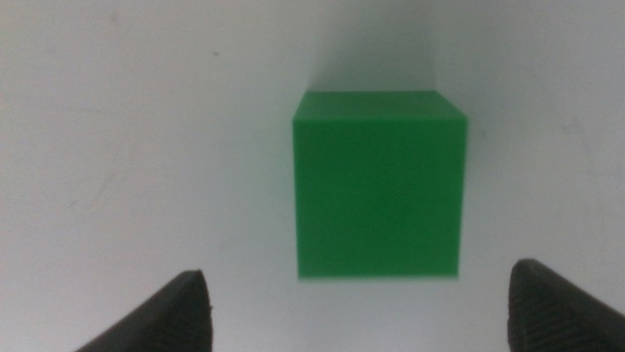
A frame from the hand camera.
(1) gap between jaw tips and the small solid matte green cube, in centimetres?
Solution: 4.1
